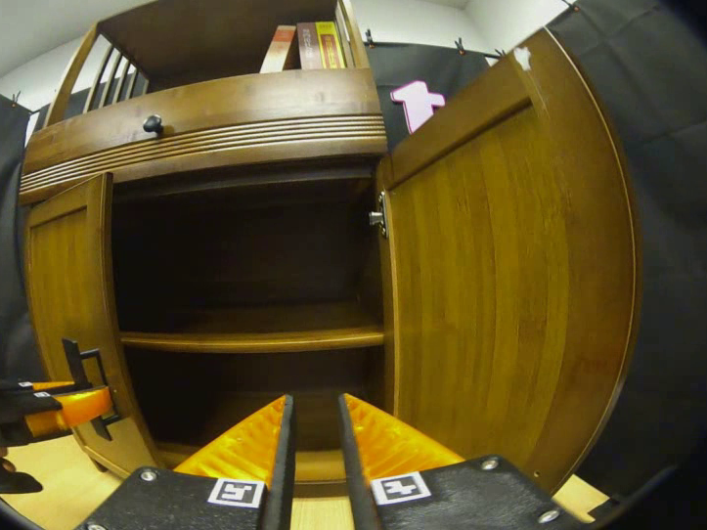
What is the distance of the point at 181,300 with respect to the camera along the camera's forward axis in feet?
2.323

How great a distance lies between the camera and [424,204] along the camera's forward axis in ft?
0.882

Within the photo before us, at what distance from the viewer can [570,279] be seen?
118 mm

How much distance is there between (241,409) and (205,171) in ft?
2.060

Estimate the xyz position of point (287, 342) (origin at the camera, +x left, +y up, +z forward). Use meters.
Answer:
(0.077, -0.108, 0.365)

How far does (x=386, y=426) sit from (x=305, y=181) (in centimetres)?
33.1

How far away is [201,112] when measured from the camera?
31.7 centimetres

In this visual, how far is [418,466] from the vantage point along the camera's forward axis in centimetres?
8.3

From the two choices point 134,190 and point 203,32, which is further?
point 203,32

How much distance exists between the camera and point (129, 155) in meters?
0.300

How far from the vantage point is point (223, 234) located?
724mm

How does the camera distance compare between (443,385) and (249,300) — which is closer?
(443,385)

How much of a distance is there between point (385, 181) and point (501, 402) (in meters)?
0.278

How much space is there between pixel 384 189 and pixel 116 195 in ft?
1.159

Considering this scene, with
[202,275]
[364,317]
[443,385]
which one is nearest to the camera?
[443,385]

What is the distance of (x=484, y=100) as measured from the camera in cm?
14.9

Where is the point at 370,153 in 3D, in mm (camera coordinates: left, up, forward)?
(-23, 147, 344)

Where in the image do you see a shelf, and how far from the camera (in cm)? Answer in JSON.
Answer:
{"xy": [251, 338], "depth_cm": 38.0}
